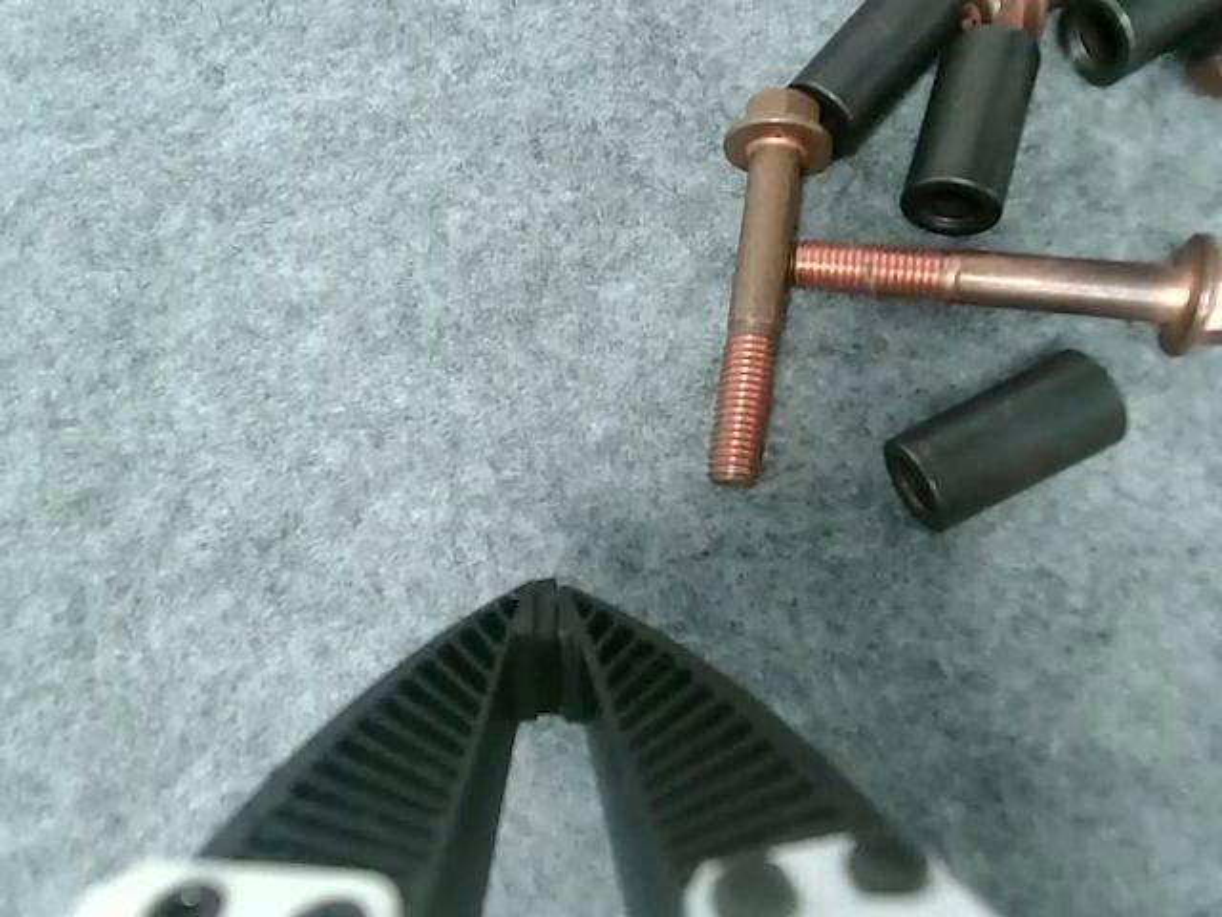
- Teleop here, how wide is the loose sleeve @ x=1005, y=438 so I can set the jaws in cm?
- roughly 1.7 cm
